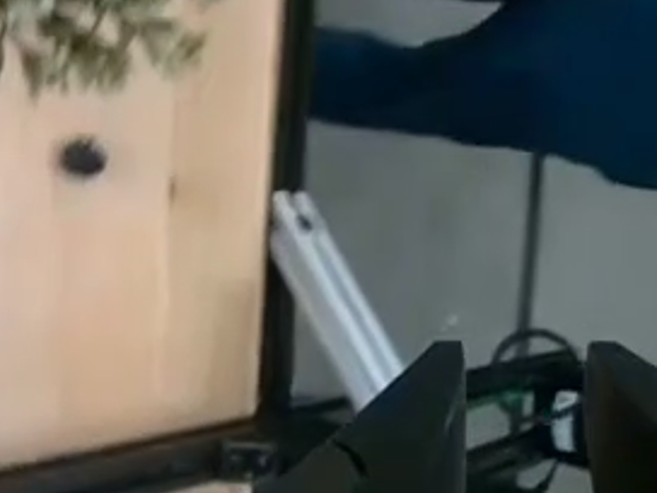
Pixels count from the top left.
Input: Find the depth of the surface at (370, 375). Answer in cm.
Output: 35.9 cm
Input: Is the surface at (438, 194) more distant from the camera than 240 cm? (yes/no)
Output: no
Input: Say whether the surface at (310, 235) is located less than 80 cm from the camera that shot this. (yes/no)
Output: yes
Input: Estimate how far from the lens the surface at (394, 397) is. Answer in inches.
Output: 3.4 in
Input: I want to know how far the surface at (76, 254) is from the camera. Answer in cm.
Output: 33.2 cm
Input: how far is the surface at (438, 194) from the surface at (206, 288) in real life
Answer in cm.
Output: 121.7 cm
